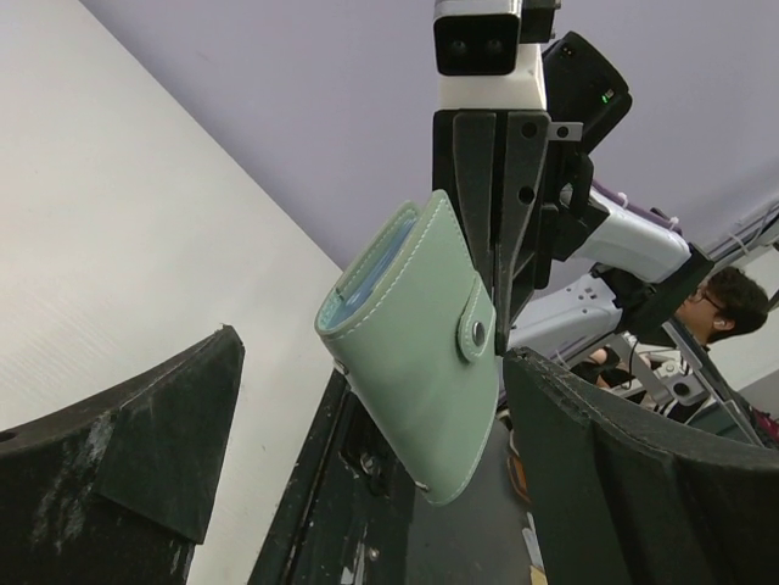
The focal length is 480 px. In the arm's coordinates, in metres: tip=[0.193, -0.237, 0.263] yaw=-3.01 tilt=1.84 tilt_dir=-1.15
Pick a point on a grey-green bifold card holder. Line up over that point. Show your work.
Grey-green bifold card holder: at (407, 319)
Spot straight below the gripper: (372, 358)
Error right in the picture: about 0.003 m
Error up in the picture: about 0.012 m
Picture right, in the arm's axes = (cos(yaw), sin(yaw)) = (cos(-3.01), sin(-3.01)) = (-0.991, -0.131)
Picture up, in the arm's axes = (-sin(yaw), cos(yaw)) = (0.131, -0.991)
Move = error right * picture right + error up * picture up = 0.003 * (-0.991, -0.131) + 0.012 * (0.131, -0.991) = (-0.001, -0.012) m
Target = tip + move = (0.193, -0.237) + (-0.001, -0.012) = (0.192, -0.249) m
Length of the move = sqrt((-0.001)^2 + (-0.012)^2) = 0.012 m
Lined up before the move (within 0.02 m)? 0.012 < 0.02, so yes
